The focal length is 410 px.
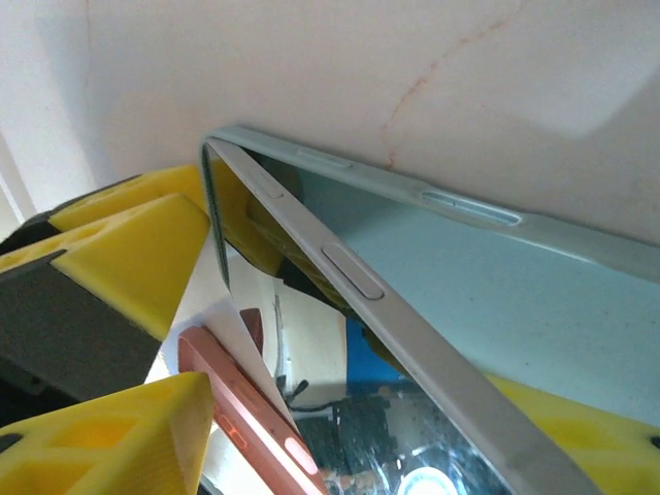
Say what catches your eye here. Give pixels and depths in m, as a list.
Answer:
- pale green case (495, 279): 0.094 m

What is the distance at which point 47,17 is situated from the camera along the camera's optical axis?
20.4 centimetres

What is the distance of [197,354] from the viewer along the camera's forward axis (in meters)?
0.230

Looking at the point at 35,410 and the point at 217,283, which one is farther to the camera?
the point at 217,283

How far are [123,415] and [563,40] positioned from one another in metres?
0.103

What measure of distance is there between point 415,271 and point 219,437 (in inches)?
10.78

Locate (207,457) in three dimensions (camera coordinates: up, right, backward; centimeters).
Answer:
(-19.1, -10.9, -36.6)

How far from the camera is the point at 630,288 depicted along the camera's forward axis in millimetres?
76

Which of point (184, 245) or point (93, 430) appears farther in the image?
point (184, 245)

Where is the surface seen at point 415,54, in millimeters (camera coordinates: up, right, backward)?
(43, 19, -89)

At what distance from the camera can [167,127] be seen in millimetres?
171

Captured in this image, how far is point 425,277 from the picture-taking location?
0.107 metres

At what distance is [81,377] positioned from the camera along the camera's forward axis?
0.113m

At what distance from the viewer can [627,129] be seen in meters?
0.070

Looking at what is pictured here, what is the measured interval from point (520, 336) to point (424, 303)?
2.5 cm

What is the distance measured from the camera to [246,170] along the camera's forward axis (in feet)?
0.374

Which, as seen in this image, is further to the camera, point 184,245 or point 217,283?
point 217,283

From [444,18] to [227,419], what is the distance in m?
0.267
